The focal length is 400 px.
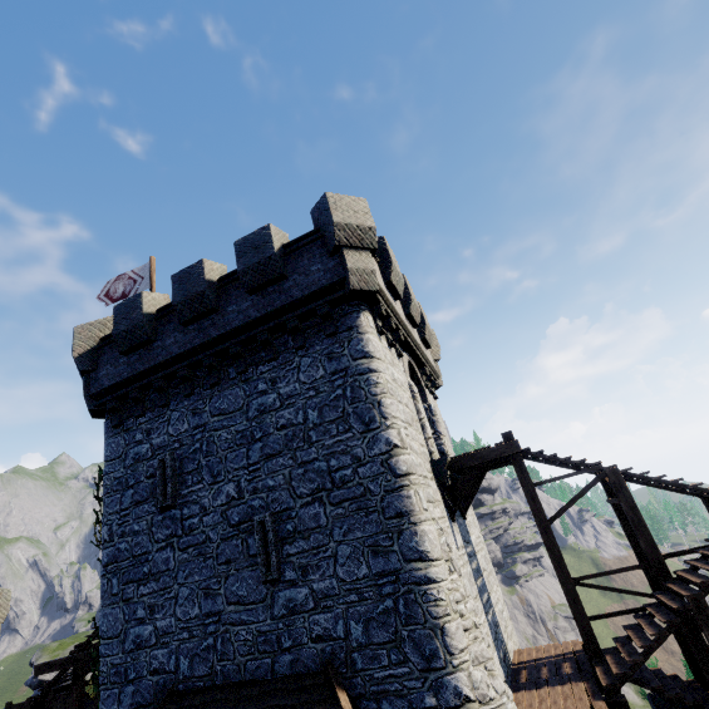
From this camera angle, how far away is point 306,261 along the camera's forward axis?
38.8ft

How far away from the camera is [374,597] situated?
853cm

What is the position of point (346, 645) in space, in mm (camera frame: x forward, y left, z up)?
(8419, 175, -6250)

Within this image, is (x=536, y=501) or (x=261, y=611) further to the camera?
(x=536, y=501)

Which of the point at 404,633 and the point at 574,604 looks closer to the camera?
the point at 404,633

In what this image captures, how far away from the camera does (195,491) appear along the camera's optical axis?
11201mm

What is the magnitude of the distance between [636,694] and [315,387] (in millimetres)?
91994

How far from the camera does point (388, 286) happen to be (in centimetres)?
1351

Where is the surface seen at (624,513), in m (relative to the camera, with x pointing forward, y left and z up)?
(12.19, -8.23, -4.89)

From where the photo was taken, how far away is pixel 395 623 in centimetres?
822

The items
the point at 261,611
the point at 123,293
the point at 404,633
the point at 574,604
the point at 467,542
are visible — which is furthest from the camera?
the point at 123,293

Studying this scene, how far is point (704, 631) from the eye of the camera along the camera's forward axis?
333 inches

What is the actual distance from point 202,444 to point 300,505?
373cm

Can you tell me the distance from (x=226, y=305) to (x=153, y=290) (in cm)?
630

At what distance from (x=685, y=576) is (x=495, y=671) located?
5.32m

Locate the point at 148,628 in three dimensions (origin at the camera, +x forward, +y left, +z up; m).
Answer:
(10.31, 5.43, -7.21)

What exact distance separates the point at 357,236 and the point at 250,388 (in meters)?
5.33

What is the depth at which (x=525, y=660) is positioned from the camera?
12.0 metres

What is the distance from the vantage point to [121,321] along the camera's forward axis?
43.8 feet

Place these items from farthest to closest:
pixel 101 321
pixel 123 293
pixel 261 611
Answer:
1. pixel 123 293
2. pixel 101 321
3. pixel 261 611

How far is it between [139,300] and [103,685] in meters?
10.9

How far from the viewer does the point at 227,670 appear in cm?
918

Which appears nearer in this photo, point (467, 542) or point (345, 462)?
point (345, 462)
